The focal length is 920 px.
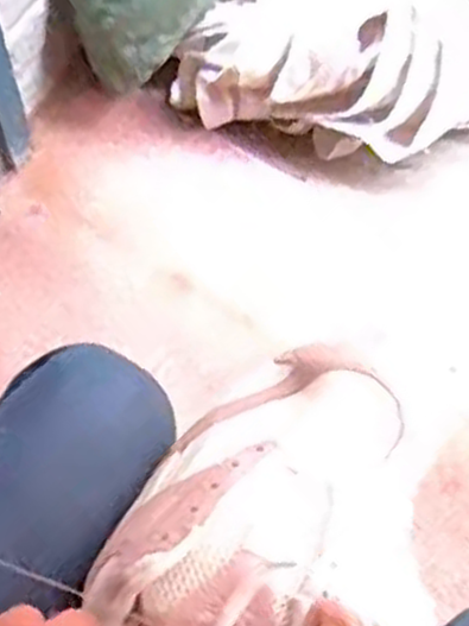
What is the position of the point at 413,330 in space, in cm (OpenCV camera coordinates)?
(19.5, 2.3, 104.1)

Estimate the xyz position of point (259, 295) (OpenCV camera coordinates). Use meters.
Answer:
(0.026, -0.018, 1.038)

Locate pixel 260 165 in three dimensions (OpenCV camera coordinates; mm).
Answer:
(28, -172, 1142)

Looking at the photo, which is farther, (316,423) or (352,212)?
(352,212)

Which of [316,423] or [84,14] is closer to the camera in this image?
[316,423]

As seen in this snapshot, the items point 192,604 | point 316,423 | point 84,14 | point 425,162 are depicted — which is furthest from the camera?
point 425,162

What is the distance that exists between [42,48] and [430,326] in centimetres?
54.6

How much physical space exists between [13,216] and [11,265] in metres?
0.062

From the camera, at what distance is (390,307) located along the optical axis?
104.9 cm

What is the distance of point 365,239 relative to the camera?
1.102 meters

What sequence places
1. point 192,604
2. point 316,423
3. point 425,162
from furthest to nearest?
point 425,162 > point 316,423 > point 192,604

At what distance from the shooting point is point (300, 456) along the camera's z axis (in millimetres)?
441

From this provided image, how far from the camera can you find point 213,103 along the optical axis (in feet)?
3.658

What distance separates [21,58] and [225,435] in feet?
2.447

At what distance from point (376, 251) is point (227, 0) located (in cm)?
36.8

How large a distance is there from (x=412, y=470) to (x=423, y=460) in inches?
0.71

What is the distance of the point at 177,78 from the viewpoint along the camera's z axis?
1174mm

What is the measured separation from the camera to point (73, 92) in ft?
3.783

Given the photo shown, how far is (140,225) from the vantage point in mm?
1071

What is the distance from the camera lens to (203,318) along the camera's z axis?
101.9 cm

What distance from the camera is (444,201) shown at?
3.690 feet

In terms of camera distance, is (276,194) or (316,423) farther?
(276,194)

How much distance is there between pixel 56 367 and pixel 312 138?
72.3 centimetres
